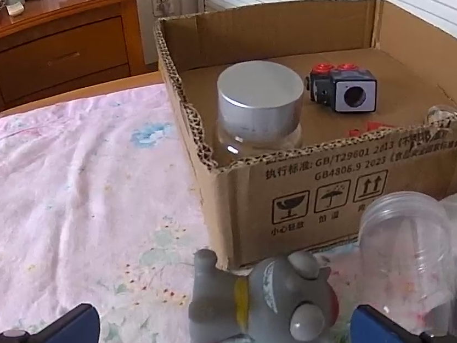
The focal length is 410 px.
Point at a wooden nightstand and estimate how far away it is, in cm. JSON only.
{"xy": [69, 43], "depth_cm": 96.8}
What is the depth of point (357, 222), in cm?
23.2
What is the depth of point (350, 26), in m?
0.405
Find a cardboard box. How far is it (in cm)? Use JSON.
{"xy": [307, 196], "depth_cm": 20.4}
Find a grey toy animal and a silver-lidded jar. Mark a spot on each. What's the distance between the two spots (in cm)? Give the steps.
Grey toy animal: at (286, 305), depth ≈ 17.2 cm
Silver-lidded jar: at (258, 95), depth ≈ 17.4 cm
Offset across the image ≈ 9.2 cm
Depth offset = 17.4 − 17.2 = 0.2 cm
Straight-line distance = √(offset across the image² + depth offset²) = √(9.2² + 0.2²) = 9.2 cm
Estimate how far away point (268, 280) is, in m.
0.179
